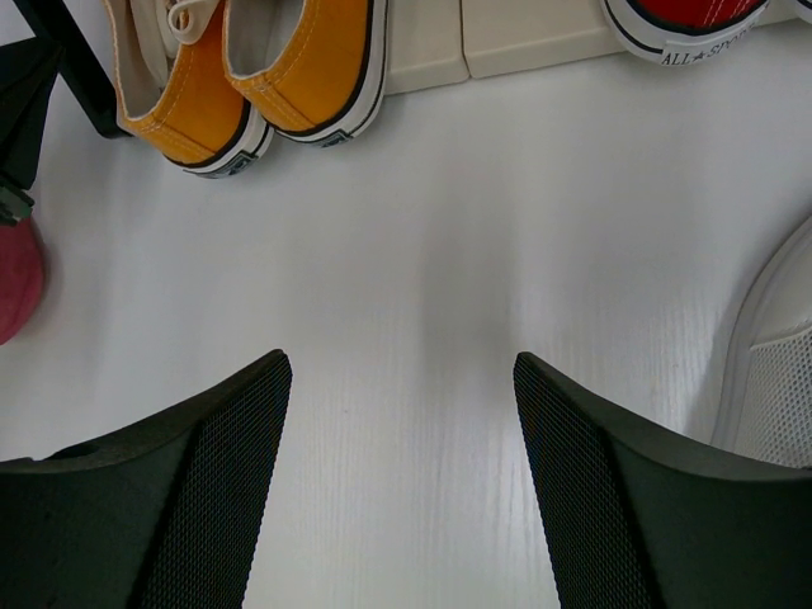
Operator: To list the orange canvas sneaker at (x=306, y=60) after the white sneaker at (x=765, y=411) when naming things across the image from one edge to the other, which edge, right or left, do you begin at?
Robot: right
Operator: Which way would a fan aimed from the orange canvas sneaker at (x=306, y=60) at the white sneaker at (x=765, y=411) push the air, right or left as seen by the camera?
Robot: right
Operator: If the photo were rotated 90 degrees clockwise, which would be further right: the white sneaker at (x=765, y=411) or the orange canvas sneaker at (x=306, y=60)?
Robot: the orange canvas sneaker
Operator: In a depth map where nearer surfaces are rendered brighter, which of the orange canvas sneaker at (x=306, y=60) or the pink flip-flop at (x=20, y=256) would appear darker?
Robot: the pink flip-flop
